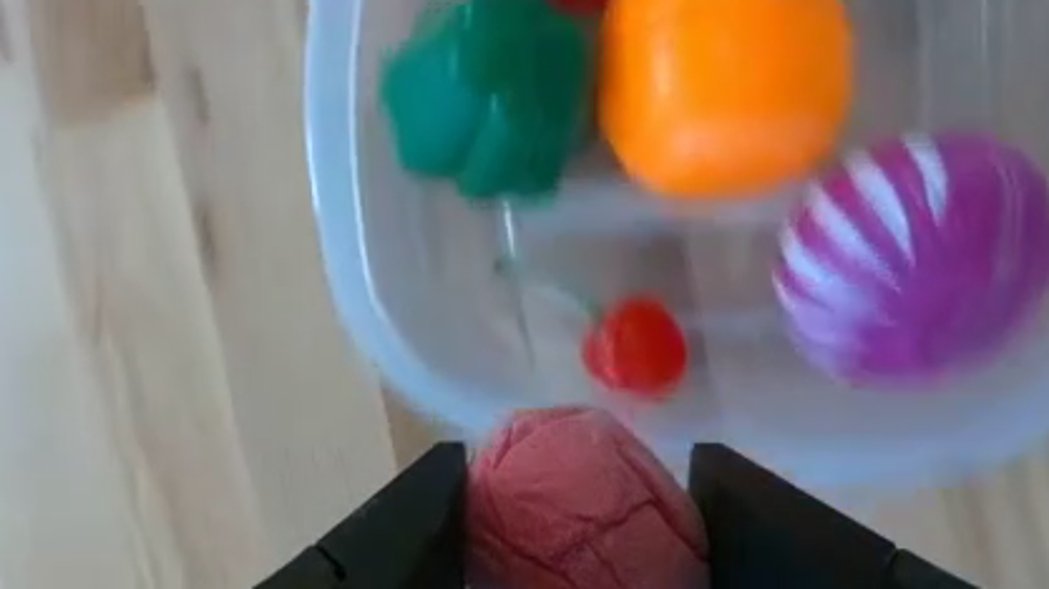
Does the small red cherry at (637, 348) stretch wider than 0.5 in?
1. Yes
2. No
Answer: 1
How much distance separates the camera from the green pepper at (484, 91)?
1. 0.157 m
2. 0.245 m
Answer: 1
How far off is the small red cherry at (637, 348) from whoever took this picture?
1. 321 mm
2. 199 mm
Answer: 2
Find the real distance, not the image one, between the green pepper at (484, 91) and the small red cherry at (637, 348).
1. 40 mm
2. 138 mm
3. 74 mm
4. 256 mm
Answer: 3
